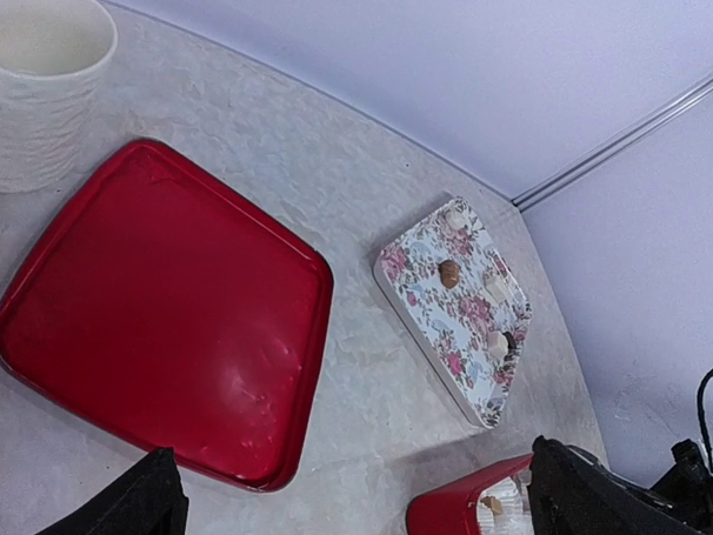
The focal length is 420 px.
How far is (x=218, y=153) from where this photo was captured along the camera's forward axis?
1.023ft

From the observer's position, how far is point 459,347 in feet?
1.40

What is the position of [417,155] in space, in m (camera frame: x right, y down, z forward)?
(0.089, -0.164, 0.593)

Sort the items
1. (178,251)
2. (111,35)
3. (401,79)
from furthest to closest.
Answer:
(401,79)
(178,251)
(111,35)

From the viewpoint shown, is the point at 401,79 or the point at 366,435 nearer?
the point at 366,435

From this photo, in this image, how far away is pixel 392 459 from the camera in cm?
29.4

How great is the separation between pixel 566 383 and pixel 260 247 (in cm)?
58.9

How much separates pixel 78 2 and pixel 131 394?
0.728ft

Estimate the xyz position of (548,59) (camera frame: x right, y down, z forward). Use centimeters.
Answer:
(30.0, -32.3, 54.4)

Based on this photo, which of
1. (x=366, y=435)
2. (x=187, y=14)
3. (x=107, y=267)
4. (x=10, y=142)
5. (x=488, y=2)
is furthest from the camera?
(x=488, y=2)

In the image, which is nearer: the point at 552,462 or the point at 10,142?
the point at 552,462

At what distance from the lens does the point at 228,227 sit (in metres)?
0.28

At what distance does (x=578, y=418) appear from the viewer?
61.5 centimetres

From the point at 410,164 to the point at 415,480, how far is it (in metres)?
0.41

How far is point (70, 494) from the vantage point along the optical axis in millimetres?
141

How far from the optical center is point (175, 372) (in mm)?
212

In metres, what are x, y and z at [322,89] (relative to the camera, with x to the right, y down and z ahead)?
(-0.044, -0.237, 0.520)

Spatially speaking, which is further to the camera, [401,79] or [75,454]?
[401,79]

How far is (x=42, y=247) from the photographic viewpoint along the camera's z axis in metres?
0.18

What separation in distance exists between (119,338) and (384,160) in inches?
15.50

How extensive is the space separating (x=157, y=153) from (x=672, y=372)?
0.92 metres

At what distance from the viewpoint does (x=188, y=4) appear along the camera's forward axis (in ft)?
1.17

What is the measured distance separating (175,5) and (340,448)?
0.45 m
